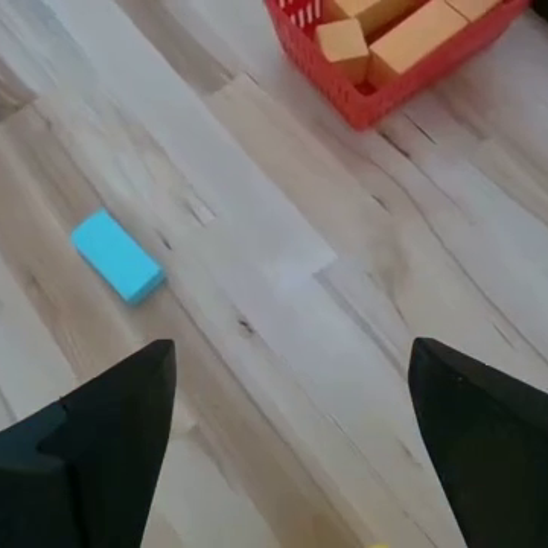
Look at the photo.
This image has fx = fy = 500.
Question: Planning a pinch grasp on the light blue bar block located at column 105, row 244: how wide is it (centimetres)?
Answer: 2.8 centimetres

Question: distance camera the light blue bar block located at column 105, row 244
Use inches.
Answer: 12.3 inches

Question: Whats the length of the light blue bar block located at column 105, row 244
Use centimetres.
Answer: 6.3 centimetres

